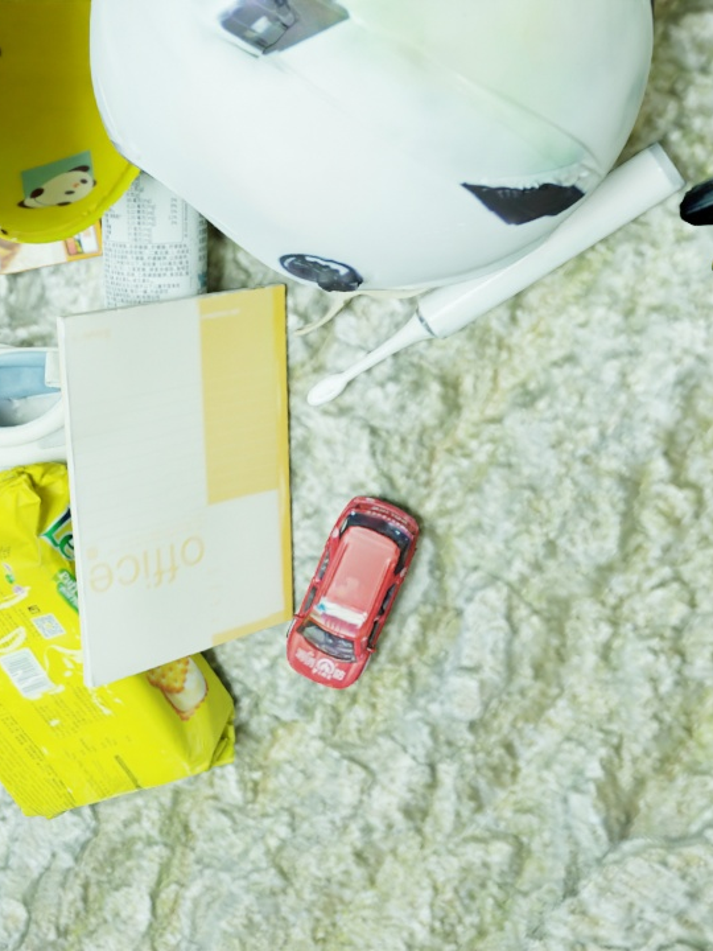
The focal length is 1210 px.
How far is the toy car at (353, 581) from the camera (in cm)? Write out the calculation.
Edge pixels: (389, 502), (315, 681)
Actual size across the line of sight ≈ 11.3 cm
Apparent size = √((389 - 315)² + (681 - 502)²) = 194 px
Distance from the camera = focal length · actual size / apparent size = 1210 · 11.3 / 194 = 70.5 cm
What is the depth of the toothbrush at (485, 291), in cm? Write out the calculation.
Edge pixels: (308, 404), (674, 162)
Actual size across the line of sight ≈ 23.0 cm
Apparent size = √((674 - 308)² + (404 - 162)²) = 439 px
Distance from the camera = focal length · actual size / apparent size = 1210 · 23.0 / 439 = 63.4 cm
